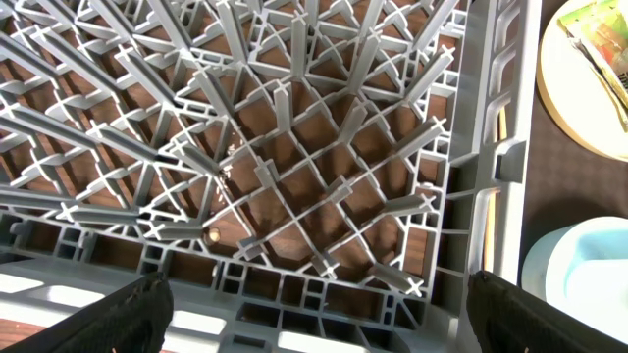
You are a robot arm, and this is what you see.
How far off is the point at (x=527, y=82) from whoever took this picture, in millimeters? 214mm
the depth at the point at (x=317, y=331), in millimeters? 253mm
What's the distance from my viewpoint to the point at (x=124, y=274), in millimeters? 257mm
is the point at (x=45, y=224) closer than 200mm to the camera No
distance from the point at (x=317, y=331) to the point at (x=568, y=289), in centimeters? 20.3cm
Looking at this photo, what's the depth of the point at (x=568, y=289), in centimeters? 25.1cm
